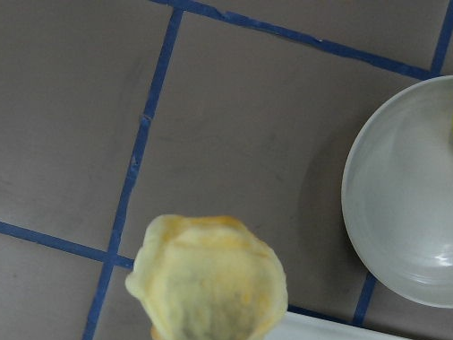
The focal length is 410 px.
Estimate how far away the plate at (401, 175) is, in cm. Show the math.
True size ≈ 17.5 cm
Edge pixels: (400, 92), (400, 294)
Size in the image = 294 − 92 = 202 px
Distance from the camera = focal length × true size ÷ size in the image = 410 × 17.5 ÷ 202 = 35.5 cm
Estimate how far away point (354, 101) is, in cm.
37.6
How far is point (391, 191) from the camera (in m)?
0.377
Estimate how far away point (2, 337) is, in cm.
39.2
